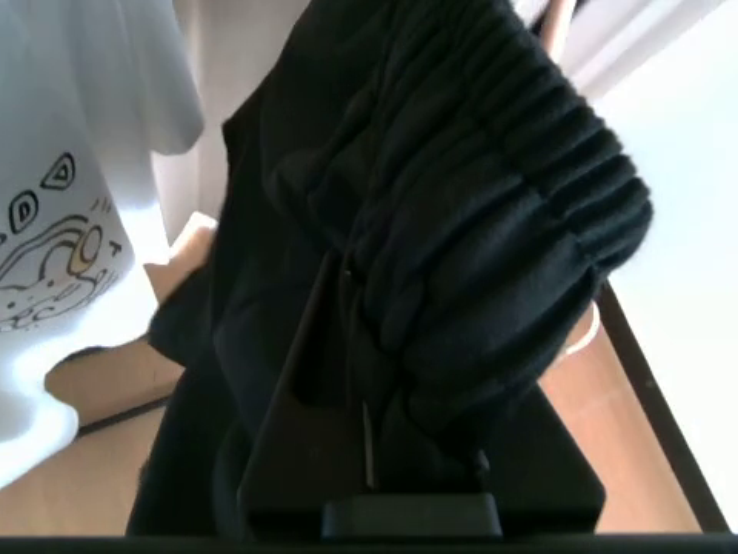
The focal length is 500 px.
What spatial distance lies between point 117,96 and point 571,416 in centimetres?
143.2

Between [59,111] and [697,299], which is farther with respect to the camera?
[697,299]

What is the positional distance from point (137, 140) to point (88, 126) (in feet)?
0.352

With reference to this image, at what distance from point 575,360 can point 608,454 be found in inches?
11.00

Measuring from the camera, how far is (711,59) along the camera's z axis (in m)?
1.129

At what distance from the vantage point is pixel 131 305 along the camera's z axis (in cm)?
67.5

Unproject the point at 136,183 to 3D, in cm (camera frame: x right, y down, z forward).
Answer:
(-25.2, -10.1, 52.8)

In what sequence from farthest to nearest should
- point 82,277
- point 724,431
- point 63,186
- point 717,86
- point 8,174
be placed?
point 724,431, point 717,86, point 82,277, point 63,186, point 8,174

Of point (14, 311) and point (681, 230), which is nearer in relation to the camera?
point (14, 311)

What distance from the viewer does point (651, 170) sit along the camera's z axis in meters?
1.316

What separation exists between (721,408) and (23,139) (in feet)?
5.282

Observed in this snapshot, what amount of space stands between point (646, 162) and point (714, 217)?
0.215 metres

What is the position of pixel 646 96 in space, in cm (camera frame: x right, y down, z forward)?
(69.7, -45.6, 127.1)

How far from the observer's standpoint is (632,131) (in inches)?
52.30

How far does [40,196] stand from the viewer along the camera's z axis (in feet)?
1.182

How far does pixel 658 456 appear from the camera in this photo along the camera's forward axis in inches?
60.04

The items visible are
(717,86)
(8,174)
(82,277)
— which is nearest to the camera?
(8,174)

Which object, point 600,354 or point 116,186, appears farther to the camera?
point 600,354

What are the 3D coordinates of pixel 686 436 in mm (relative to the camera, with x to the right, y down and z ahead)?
(914, 459, 1462)

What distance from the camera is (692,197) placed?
1.248 meters

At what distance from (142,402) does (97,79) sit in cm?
86.3

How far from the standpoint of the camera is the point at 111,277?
21.84 inches

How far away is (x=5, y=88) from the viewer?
0.922ft
